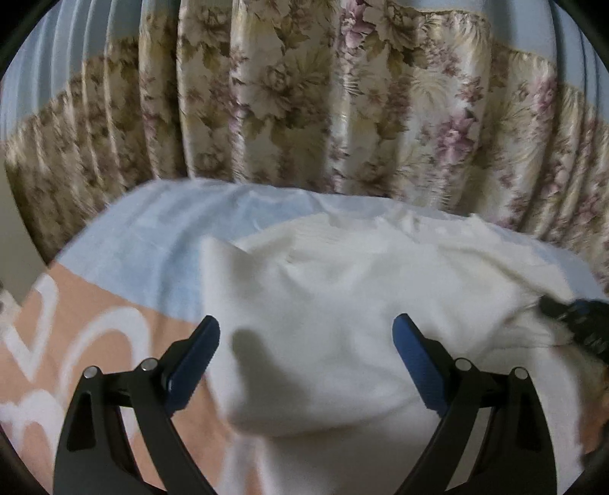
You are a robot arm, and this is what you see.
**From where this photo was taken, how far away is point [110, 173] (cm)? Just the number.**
56.6

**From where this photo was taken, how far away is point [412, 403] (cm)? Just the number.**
11.4

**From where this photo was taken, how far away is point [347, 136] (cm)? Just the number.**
43.2

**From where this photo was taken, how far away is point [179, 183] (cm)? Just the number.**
32.5

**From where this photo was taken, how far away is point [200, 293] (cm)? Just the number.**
18.0

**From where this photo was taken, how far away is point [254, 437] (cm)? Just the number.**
10.0

